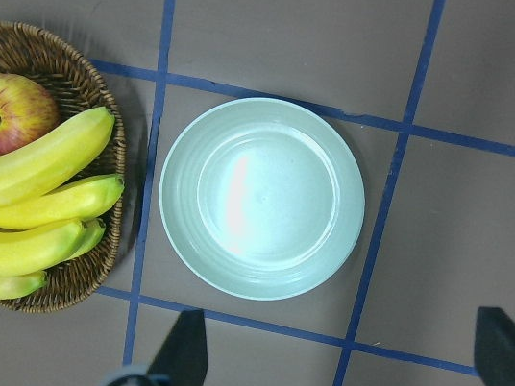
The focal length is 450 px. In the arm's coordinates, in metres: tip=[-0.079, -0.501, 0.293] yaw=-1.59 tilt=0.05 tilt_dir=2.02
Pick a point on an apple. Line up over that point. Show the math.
Apple: at (25, 110)
Spot straight below the gripper: (338, 184)
Offset right in the picture ≈ -0.263 m
Offset up in the picture ≈ 0.075 m
Picture right, in the arm's axes = (cos(yaw), sin(yaw)) = (cos(-1.59), sin(-1.59)) = (-0.019, -1.000)
Picture up, in the arm's axes = (-sin(yaw), cos(yaw)) = (1.000, -0.019)
Move = offset right × picture right + offset up × picture up = -0.263 × (-0.019, -1.000) + 0.075 × (1.000, -0.019) = (0.080, 0.262) m
New position = tip + move = (-0.079, -0.501) + (0.080, 0.262) = (0.001, -0.239) m
Distance to move = √(0.080² + 0.262²) = 0.274 m
Lined up to begin with (within 0.02 m)? 0.274 ≥ 0.02, so no
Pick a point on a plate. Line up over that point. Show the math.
Plate: at (262, 187)
Spot straight below the gripper: (338, 184)
Offset right in the picture ≈ -0.074 m
Offset up in the picture ≈ -0.003 m
Picture right, in the arm's axes = (cos(yaw), sin(yaw)) = (cos(-1.59), sin(-1.59)) = (-0.019, -1.000)
Picture up, in the arm's axes = (-sin(yaw), cos(yaw)) = (1.000, -0.019)
Move = offset right × picture right + offset up × picture up = -0.074 × (-0.019, -1.000) + (-0.003) × (1.000, -0.019) = (-0.002, 0.074) m
New position = tip + move = (-0.079, -0.501) + (-0.002, 0.074) = (-0.081, -0.427) m
Distance to move = √((-0.002)² + 0.074²) = 0.074 m
Lined up to begin with (within 0.02 m)? 0.074 ≥ 0.02, so no
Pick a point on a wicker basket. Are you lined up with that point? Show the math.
Wicker basket: at (25, 50)
Spot straight below the gripper: (338, 184)
Offset right in the picture ≈ -0.287 m
Offset up in the picture ≈ 0.130 m
Picture right, in the arm's axes = (cos(yaw), sin(yaw)) = (cos(-1.59), sin(-1.59)) = (-0.019, -1.000)
Picture up, in the arm's axes = (-sin(yaw), cos(yaw)) = (1.000, -0.019)
Move = offset right × picture right + offset up × picture up = -0.287 × (-0.019, -1.000) + 0.130 × (1.000, -0.019) = (0.135, 0.285) m
New position = tip + move = (-0.079, -0.501) + (0.135, 0.285) = (0.056, -0.216) m
Distance to move = √(0.135² + 0.285²) = 0.315 m
Lined up (within 0.02 m)? 0.315 ≥ 0.02, so no
